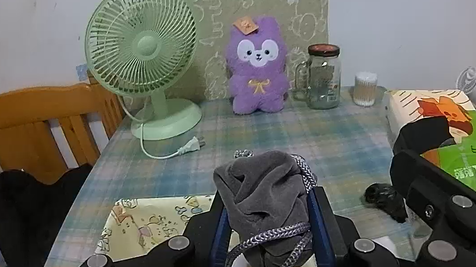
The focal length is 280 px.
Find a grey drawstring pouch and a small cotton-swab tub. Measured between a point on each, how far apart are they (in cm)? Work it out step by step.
Grey drawstring pouch: pixel (261, 206), depth ~ 9.9 cm
Small cotton-swab tub: pixel (366, 88), depth ~ 61.8 cm
Offset in the image plane ~ 25.8 cm
Depth offset = 61.8 - 9.9 = 51.9 cm
Total distance = sqrt(offset in the image plane**2 + depth offset**2) = sqrt(25.8**2 + 51.9**2) = 58.0 cm
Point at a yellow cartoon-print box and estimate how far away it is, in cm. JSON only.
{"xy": [159, 220], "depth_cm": 26.7}
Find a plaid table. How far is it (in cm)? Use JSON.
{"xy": [310, 135], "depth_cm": 53.6}
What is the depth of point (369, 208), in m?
0.359
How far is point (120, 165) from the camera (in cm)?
47.3
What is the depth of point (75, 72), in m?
0.612
